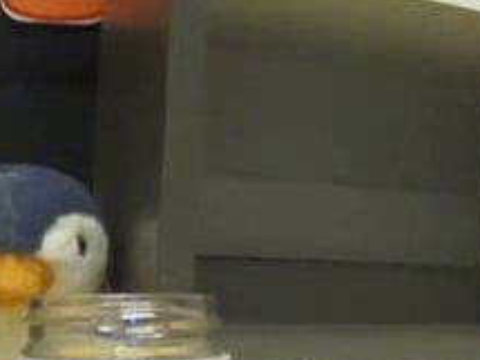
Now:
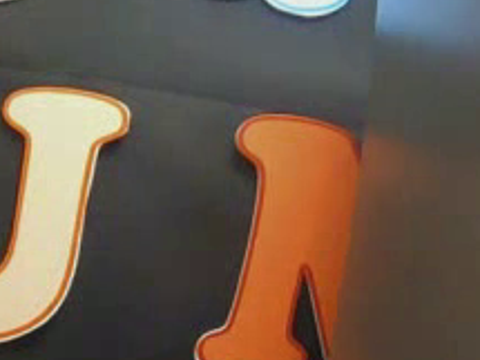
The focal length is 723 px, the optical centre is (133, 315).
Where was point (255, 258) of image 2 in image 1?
out of view
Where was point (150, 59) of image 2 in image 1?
out of view
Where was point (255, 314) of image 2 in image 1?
out of view
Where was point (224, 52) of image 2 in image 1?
out of view
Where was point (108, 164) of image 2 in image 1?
out of view
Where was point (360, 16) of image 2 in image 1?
out of view
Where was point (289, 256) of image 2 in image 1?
out of view
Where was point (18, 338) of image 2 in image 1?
out of view
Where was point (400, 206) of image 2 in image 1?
out of view
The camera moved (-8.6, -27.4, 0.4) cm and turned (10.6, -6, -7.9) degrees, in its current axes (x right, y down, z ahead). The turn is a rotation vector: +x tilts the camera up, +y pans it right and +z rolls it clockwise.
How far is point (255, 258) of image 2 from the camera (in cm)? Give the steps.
Match in image 1: out of view, so can't triangulate
Depth by eye ≈ 71.1 cm
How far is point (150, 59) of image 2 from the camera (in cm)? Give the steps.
Match in image 1: out of view, so can't triangulate
Depth by eye ≈ 72.5 cm
